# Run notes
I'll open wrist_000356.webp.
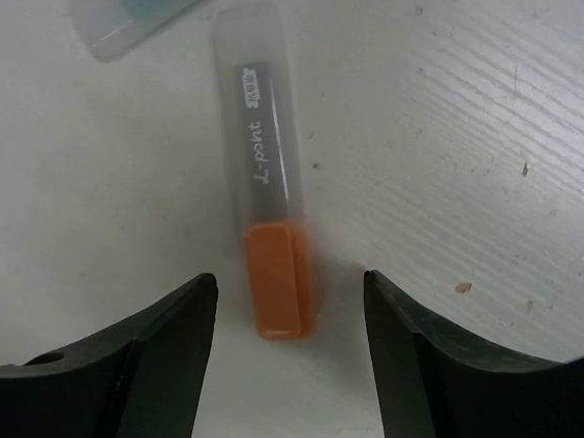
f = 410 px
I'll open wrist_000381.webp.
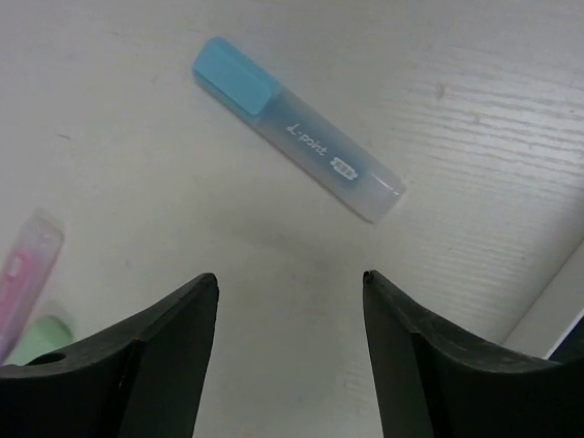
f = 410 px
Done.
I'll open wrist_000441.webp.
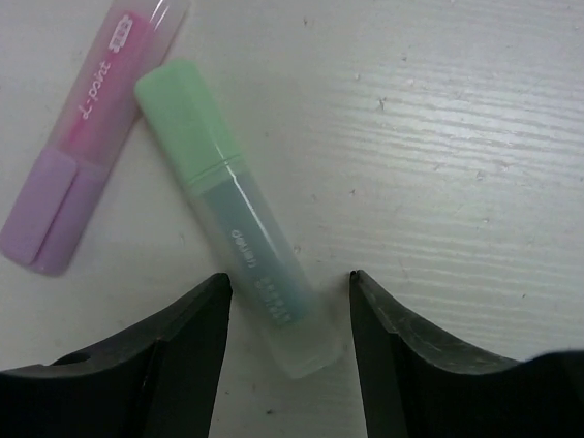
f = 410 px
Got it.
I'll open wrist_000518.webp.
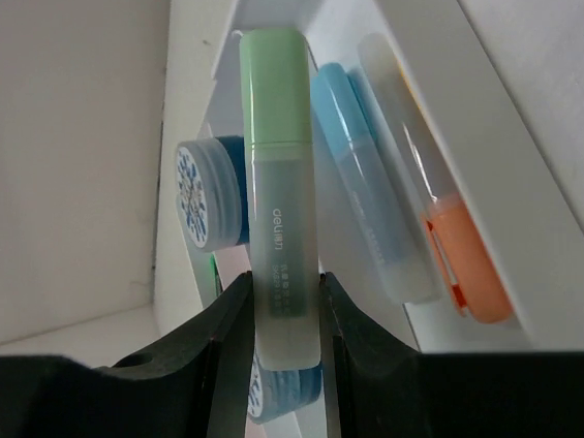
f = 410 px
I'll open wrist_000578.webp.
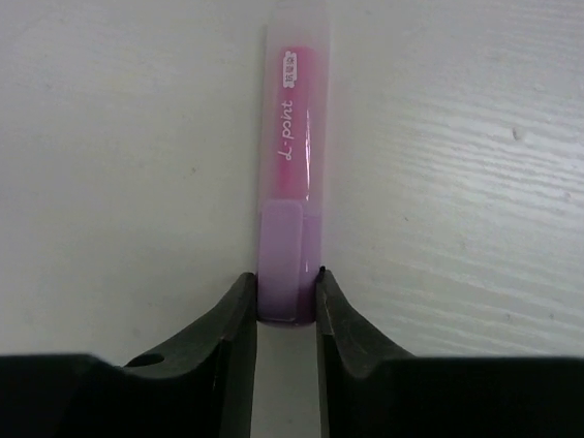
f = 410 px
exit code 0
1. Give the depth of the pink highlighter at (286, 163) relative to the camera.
14.9 cm
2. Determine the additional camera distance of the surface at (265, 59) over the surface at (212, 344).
7.7 cm
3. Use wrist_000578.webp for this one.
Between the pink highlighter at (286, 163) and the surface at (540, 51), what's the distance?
9.9 cm
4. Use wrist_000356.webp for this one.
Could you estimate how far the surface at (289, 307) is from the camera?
14.3 cm
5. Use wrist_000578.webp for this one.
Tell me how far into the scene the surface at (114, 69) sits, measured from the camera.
16.9 cm
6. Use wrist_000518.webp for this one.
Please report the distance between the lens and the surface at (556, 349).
9.8 cm
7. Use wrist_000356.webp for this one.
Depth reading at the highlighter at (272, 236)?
14.1 cm
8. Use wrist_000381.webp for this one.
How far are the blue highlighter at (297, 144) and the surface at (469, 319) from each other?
11.4 cm
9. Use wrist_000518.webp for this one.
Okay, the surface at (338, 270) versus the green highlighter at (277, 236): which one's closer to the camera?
the green highlighter at (277, 236)
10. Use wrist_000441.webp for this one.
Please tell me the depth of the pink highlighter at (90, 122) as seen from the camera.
14.6 cm
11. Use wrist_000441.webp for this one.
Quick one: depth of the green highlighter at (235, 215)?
14.0 cm
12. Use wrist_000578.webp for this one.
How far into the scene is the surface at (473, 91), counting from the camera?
14.6 cm
